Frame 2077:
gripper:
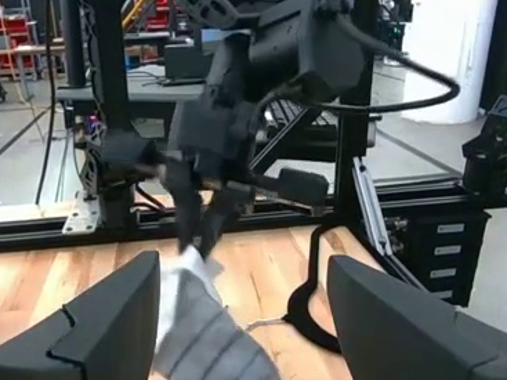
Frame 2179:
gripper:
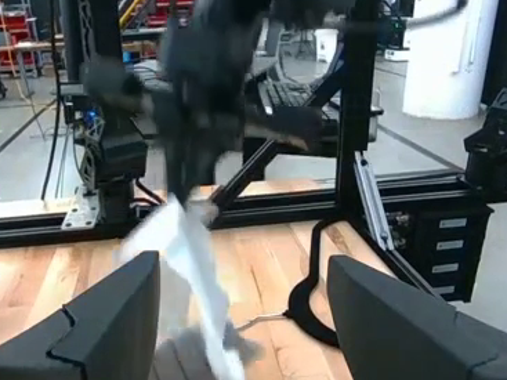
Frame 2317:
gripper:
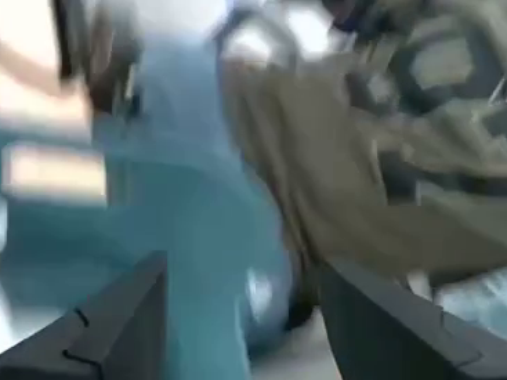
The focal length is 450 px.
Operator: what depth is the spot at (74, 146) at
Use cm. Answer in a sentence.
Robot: The depth is 18.7 cm.
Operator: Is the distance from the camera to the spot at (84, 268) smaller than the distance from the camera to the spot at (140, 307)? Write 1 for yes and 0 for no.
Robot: 0
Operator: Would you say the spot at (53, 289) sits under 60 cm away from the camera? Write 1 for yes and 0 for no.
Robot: 1
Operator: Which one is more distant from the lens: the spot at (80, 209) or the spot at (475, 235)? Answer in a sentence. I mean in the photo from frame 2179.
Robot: The spot at (475, 235) is further away.
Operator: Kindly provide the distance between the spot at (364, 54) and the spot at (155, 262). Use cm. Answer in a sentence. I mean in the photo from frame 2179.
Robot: I'd say 75.5 cm.
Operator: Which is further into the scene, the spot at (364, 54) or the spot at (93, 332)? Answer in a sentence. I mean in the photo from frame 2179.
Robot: That would be the spot at (364, 54).
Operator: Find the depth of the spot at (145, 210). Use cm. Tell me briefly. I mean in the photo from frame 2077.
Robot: Estimated at 85.5 cm.
